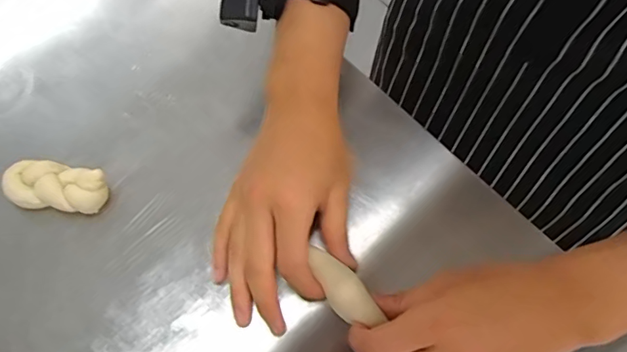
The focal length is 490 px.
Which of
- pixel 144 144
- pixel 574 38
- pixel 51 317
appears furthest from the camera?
pixel 574 38

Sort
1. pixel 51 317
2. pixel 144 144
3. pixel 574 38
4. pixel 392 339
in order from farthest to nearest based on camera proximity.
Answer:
pixel 574 38, pixel 144 144, pixel 51 317, pixel 392 339

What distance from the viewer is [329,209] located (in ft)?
1.187

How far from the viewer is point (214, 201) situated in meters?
0.393

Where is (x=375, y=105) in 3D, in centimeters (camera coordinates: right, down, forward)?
(9.1, -10.3, 71.2)

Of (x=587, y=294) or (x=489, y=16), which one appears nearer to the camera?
(x=587, y=294)

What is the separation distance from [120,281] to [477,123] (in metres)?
0.485

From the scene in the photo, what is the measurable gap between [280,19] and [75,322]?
0.894 feet

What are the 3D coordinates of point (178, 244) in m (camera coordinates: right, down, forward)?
(-0.104, 0.053, 0.377)

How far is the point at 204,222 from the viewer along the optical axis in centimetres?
38.4

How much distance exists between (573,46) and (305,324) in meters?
0.382

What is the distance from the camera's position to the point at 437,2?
0.558 m

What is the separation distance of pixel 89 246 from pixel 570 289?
0.340 meters

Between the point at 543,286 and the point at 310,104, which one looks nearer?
the point at 543,286

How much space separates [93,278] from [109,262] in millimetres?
15

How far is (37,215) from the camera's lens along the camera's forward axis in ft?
1.240

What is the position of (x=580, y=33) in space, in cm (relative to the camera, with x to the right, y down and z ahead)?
(26.3, -14.1, 47.7)

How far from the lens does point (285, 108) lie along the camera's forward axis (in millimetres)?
371

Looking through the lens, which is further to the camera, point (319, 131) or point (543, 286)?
point (319, 131)

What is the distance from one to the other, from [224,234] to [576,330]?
0.243 m

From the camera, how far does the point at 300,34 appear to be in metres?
0.374

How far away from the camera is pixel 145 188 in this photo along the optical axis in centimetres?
39.5

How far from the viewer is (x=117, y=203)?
0.388m
